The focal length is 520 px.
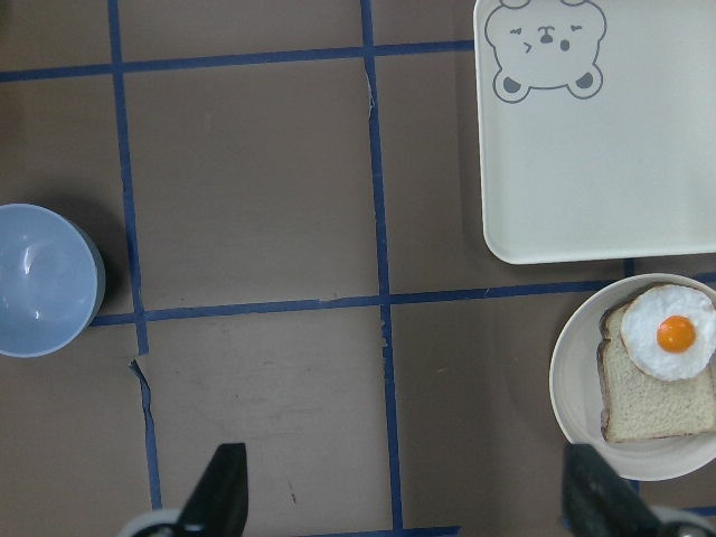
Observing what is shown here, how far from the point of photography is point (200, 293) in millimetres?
505

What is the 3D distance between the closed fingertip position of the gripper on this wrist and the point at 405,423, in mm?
366

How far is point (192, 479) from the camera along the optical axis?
0.51 meters

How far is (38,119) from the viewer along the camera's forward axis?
0.50 metres

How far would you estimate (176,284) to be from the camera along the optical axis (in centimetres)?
50.4

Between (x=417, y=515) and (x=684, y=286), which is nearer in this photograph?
(x=684, y=286)

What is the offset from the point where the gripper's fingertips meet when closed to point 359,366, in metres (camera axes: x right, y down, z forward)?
(-0.014, 0.037, 0.349)

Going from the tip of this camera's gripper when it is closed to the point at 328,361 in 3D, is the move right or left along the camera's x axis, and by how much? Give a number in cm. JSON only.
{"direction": "left", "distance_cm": 4.4}

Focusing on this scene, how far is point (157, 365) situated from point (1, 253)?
0.18 metres

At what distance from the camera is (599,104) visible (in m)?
0.50

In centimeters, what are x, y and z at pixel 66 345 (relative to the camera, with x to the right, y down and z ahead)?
(-26.4, 6.7, 46.4)

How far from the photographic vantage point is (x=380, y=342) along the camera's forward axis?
50.8 centimetres

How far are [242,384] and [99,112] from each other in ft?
0.97

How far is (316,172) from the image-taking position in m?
0.50

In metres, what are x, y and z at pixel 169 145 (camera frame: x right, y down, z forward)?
(-0.184, -0.120, 0.498)

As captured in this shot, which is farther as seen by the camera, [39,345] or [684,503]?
[684,503]

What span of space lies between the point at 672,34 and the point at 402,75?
0.26 meters

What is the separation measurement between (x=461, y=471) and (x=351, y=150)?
0.33m

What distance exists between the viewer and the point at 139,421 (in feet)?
1.68

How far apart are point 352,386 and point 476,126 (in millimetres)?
279

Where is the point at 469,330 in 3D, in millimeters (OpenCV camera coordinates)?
(106, 59, 508)

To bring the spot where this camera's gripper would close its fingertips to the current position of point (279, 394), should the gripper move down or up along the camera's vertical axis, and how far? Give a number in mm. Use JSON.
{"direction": "down", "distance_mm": 64}

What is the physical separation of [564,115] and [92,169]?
0.46 m

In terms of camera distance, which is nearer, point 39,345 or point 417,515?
point 39,345

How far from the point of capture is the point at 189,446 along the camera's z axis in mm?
512
